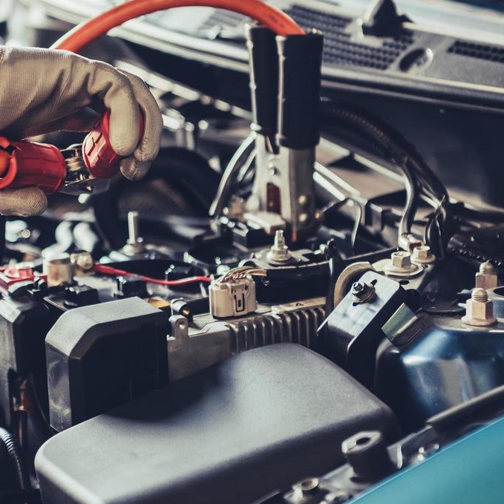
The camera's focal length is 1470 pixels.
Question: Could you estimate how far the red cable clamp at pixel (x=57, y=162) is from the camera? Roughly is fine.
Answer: 95cm

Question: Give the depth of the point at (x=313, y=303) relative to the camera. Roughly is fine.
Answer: 97cm

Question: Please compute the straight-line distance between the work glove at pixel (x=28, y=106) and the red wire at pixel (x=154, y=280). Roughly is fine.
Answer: 16cm

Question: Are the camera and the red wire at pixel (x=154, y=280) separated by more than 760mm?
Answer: yes

